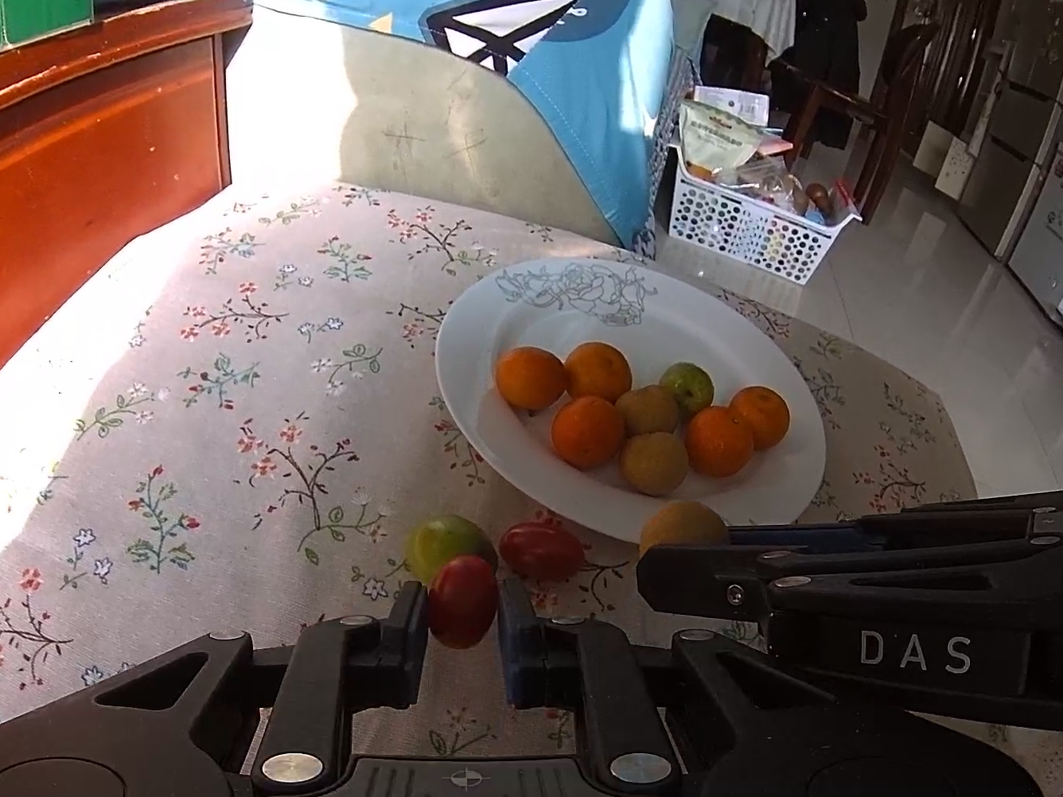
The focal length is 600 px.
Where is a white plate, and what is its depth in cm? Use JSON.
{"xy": [557, 305], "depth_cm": 32.5}
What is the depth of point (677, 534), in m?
0.17
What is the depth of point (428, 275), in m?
0.34
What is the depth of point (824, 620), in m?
0.09
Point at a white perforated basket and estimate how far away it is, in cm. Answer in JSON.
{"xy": [716, 219], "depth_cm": 111.7}
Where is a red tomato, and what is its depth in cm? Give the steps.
Location: (535, 550)
Edge pixels: (499, 544), (584, 559)
Apparent span = sqrt((584 - 499)^2 + (559 - 544)^2) = 86 px
Physical span ≈ 3.1 cm
Distance from the camera = focal length * physical span / apparent span = 600 * 3.1 / 86 = 21.6 cm
